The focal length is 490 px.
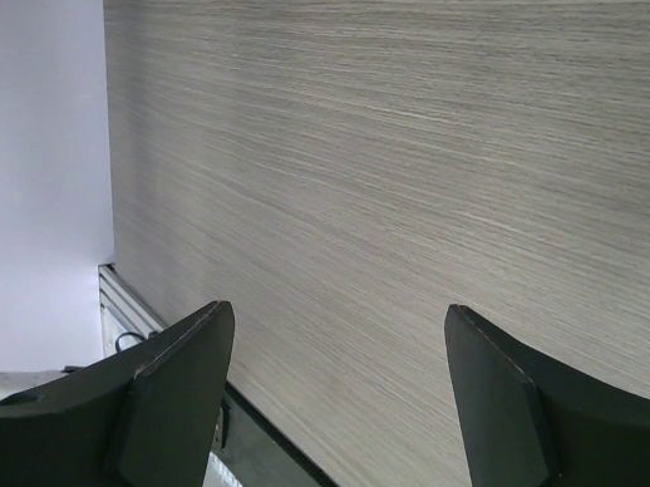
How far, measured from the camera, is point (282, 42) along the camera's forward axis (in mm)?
399

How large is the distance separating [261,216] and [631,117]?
315 mm

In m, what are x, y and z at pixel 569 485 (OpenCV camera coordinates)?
(0.034, 0.033, 0.065)

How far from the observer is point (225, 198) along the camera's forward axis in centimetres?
50.5

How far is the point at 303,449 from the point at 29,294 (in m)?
0.551

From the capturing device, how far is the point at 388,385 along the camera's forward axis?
37.4cm

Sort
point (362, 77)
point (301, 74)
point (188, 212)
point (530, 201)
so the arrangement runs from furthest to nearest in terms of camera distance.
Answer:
point (188, 212)
point (301, 74)
point (362, 77)
point (530, 201)

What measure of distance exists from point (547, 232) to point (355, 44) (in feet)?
0.605

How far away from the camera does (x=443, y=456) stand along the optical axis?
344mm

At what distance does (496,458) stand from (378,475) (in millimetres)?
338

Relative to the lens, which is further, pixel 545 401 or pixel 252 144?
pixel 252 144

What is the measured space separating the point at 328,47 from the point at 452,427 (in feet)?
0.938

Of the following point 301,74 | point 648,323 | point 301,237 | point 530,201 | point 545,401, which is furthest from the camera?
point 301,237

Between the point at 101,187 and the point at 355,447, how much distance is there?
0.593 metres

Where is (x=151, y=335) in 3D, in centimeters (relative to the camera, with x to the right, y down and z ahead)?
(-24.3, 12.9, 69.6)

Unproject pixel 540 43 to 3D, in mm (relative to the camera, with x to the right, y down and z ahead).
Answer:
(111, -103, 249)

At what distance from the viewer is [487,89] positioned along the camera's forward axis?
0.275 metres

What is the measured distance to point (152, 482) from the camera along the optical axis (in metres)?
0.088

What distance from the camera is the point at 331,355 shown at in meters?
0.419

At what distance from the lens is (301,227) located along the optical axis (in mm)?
421

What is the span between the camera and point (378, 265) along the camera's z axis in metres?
0.361

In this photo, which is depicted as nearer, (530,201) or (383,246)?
(530,201)

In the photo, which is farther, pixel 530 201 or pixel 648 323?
pixel 530 201
